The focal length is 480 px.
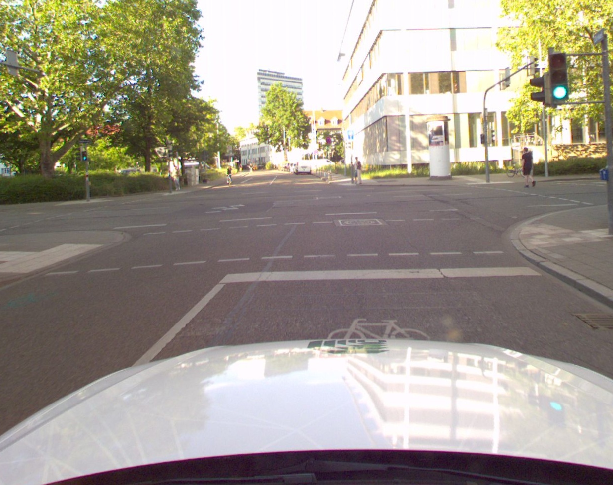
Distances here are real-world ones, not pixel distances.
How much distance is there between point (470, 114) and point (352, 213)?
3416 cm

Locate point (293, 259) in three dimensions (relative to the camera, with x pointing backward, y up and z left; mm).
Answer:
(-7901, -232, 167)

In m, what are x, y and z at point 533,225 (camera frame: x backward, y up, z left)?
(-10.17, 0.37, -4.94)

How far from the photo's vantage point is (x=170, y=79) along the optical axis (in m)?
27.9

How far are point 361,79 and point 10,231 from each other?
161 ft

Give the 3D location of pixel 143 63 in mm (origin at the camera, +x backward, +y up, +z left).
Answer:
(-28285, 10594, 9695)

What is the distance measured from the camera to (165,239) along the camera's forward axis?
37.2 feet

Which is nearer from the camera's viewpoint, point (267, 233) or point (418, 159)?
point (267, 233)

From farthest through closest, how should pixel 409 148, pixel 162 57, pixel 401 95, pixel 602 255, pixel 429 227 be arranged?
pixel 401 95
pixel 409 148
pixel 162 57
pixel 429 227
pixel 602 255

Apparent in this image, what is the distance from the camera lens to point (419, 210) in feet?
45.3

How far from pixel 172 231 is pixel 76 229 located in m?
3.72

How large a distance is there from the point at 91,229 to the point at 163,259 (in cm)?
637

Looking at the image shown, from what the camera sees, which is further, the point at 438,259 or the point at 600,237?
the point at 600,237

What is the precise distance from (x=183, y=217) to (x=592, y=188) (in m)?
15.4

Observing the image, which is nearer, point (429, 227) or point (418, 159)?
point (429, 227)

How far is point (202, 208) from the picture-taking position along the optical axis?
18.1 metres

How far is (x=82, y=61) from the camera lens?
97.5 ft

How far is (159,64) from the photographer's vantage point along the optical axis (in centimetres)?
2776

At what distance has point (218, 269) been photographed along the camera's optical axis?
749 cm

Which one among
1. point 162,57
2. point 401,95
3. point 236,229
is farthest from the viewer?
point 401,95

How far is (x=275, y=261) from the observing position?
781 cm

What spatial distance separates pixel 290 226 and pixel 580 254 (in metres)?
6.38

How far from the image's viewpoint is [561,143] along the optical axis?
36815mm
